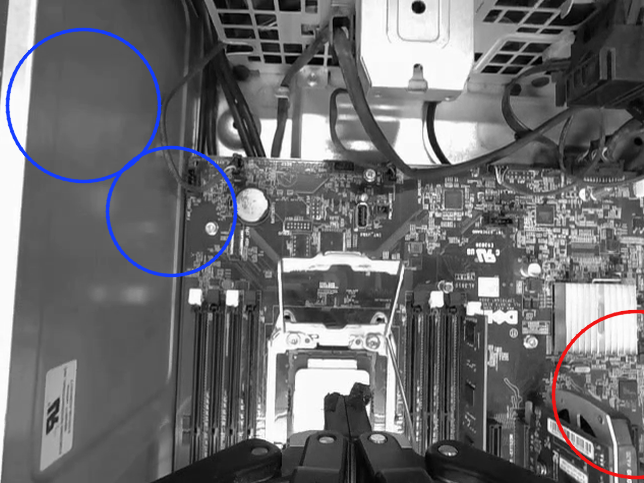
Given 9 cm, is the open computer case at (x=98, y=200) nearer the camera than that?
No

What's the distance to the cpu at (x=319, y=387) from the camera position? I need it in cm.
23.0 cm

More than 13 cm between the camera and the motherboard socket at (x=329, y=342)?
Yes

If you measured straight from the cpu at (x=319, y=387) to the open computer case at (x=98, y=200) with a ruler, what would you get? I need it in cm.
15.3 cm

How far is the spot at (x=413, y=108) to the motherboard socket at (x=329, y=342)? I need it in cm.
16.1 cm

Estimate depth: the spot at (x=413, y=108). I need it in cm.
26.7 cm

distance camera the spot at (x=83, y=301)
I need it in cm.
14.0 cm

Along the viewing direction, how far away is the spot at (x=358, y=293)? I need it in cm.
24.4 cm

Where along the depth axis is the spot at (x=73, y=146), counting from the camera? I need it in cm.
13.0 cm

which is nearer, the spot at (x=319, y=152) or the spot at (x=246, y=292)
The spot at (x=246, y=292)

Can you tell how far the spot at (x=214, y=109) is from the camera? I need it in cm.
26.6 cm

